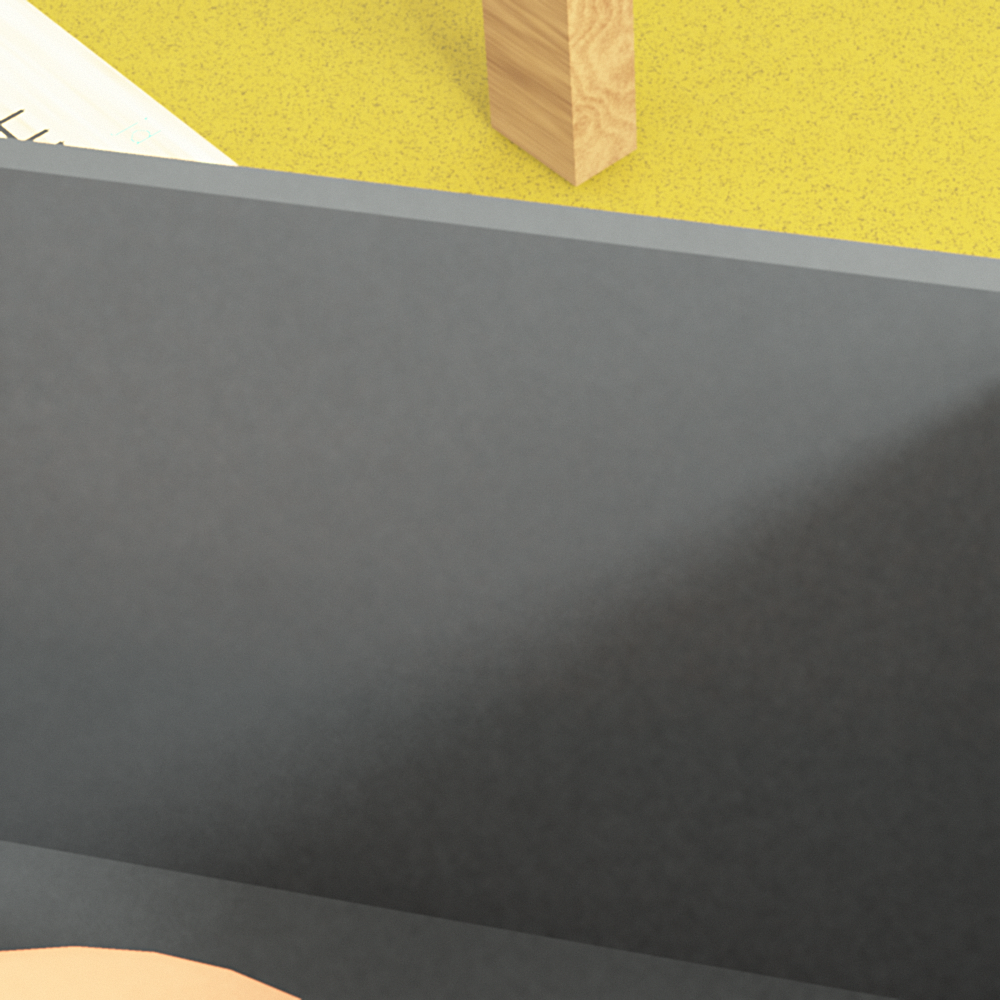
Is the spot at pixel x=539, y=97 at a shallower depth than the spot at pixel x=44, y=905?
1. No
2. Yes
1
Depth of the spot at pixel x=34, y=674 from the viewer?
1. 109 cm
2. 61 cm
2
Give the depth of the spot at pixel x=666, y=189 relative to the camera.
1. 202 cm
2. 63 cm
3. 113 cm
1
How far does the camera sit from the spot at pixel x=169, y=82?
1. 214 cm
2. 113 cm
1
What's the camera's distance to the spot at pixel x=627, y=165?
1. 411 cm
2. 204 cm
2
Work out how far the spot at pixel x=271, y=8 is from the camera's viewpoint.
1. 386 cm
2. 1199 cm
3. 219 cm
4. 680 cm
3
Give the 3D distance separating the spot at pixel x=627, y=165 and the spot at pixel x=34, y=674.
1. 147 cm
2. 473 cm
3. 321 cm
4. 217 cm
1
